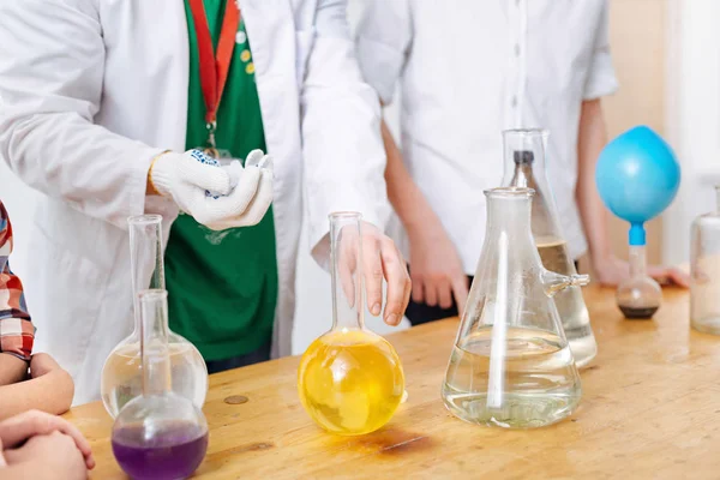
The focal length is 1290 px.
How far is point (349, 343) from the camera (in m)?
1.19
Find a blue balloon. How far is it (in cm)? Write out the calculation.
Position in the image: (637, 175)
Edge pixels: (641, 126), (643, 243)
Span in the image = √((643 - 641)² + (243 - 126)²) = 117 px
Physical span ≈ 14.4 cm
Distance = focal length · physical span / span in the image = 1290 · 14.4 / 117 = 158.8 cm
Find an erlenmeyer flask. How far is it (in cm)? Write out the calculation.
Position in the image: (513, 329)
Edge pixels: (513, 187), (513, 427)
Span in the image = 427 - 187 = 240 px
Physical span ≈ 22.9 cm
Distance = focal length · physical span / span in the image = 1290 · 22.9 / 240 = 123.1 cm
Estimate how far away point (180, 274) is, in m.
1.74
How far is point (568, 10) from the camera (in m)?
1.92
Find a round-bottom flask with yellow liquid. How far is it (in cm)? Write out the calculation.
Position in the image: (351, 349)
Edge pixels: (343, 213), (353, 433)
Span in the image = √((353 - 343)² + (433 - 213)²) = 220 px
Physical span ≈ 20.4 cm
Distance = focal length · physical span / span in the image = 1290 · 20.4 / 220 = 119.6 cm
